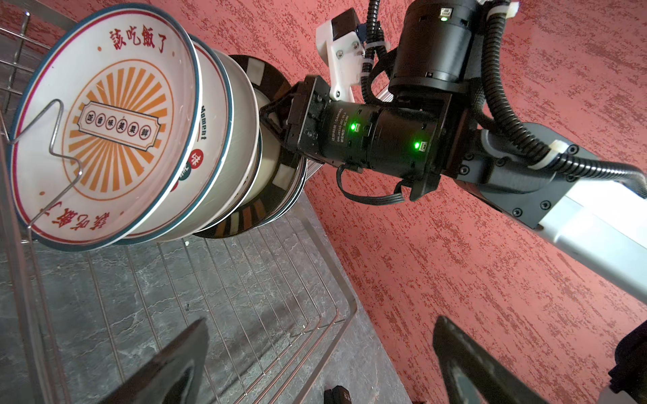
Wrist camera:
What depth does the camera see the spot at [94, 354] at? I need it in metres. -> 0.19
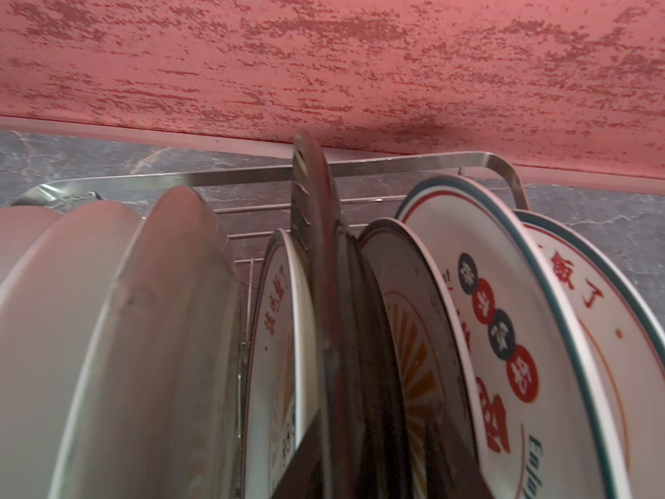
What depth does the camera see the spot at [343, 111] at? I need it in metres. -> 0.34
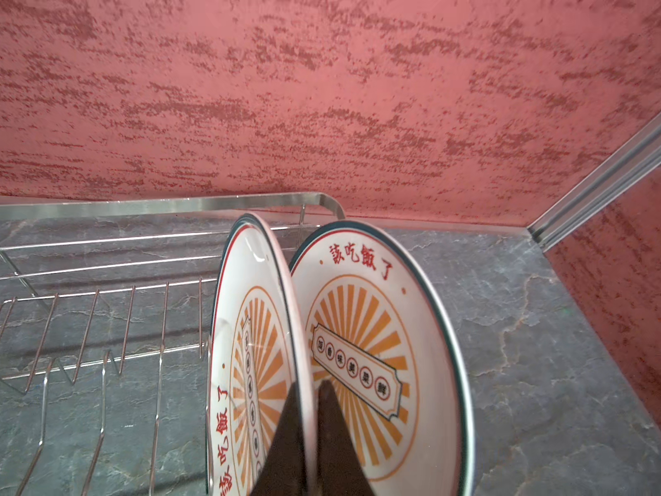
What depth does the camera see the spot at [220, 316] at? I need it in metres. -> 0.20
